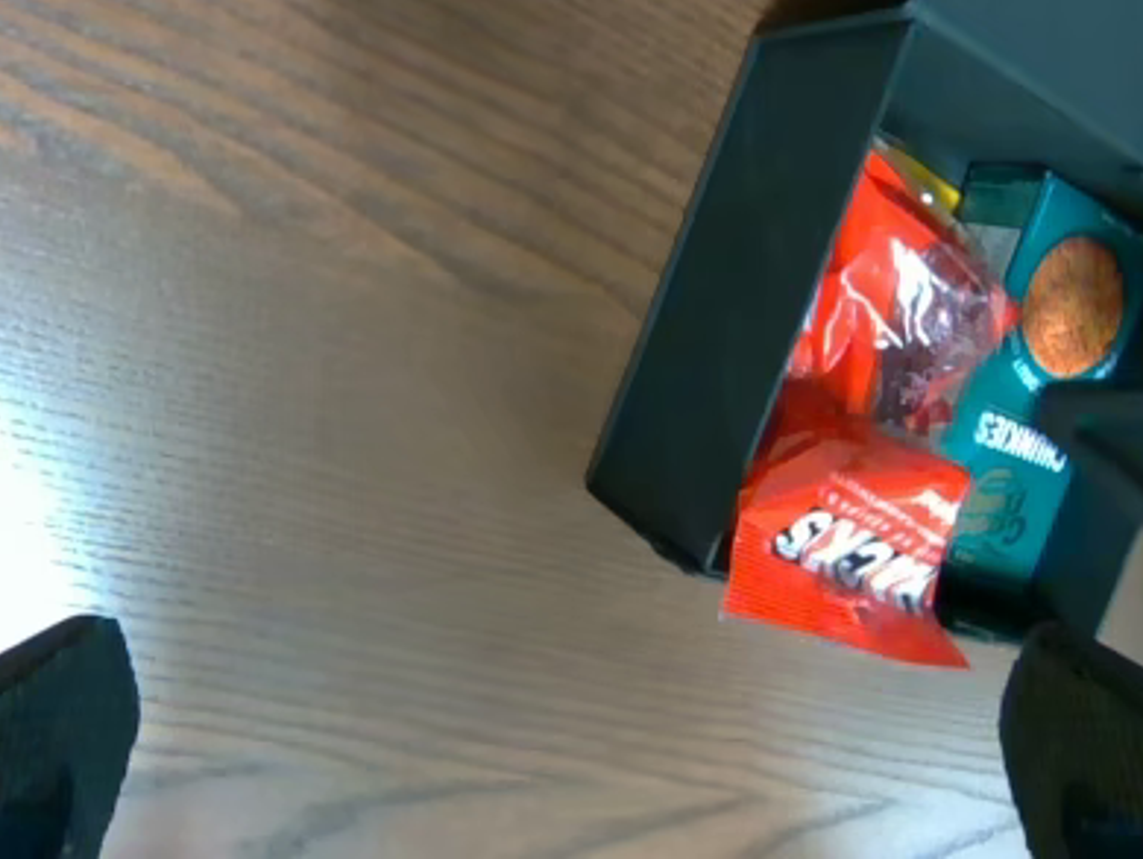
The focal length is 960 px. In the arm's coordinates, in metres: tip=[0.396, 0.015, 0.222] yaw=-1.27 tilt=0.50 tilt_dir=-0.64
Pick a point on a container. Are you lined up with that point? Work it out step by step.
Container: at (745, 362)
Going straight down, the gripper lands at: (264, 322)
Offset right in the image ≈ 0.139 m
Offset up in the image ≈ -0.011 m
Image right, in the arm's axes = (cos(yaw), sin(yaw)) = (cos(-1.27), sin(-1.27)) = (0.296, -0.955)
Image up, in the arm's axes = (-sin(yaw), cos(yaw)) = (0.955, 0.296)
Move = offset right * image right + offset up * image up = 0.139 * (0.296, -0.955) + (-0.011) * (0.955, 0.296) = (0.031, -0.136) m
New position = tip + move = (0.396, 0.015) + (0.031, -0.136) = (0.427, -0.121) m
Distance to move = sqrt(0.031^2 + (-0.136)^2) = 0.139 m
Lined up (within 0.02 m)? 0.139 >= 0.02, so no
